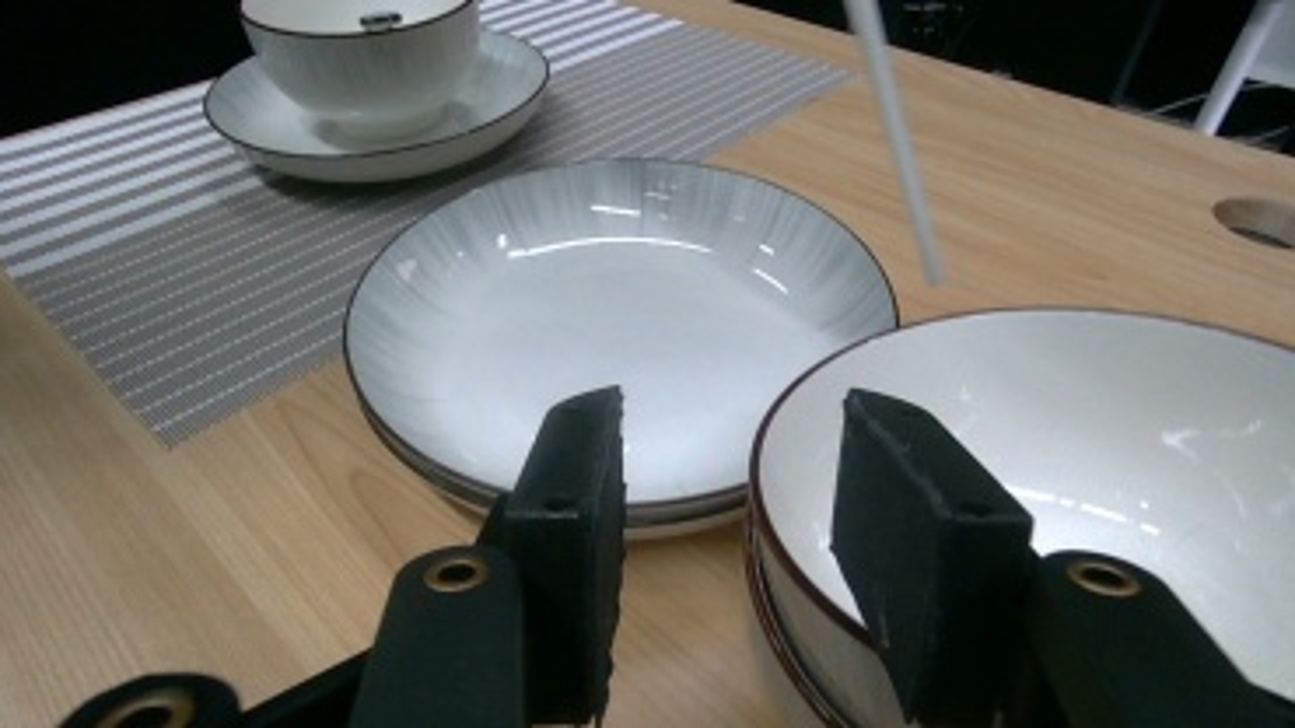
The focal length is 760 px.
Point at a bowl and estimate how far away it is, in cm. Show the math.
Location: (365, 61)
Opposite edges: (264, 68), (470, 68)
Span in pixels = 470 - 264 = 206 px
Physical span: about 9.7 cm
Depth = focal length * physical span / span in pixels = 760 * 9.7 / 206 = 35.8 cm
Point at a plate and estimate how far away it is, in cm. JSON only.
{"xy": [656, 278], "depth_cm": 30.4}
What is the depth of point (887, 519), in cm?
8.5
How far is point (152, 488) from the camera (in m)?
0.246
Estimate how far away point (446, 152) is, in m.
0.358
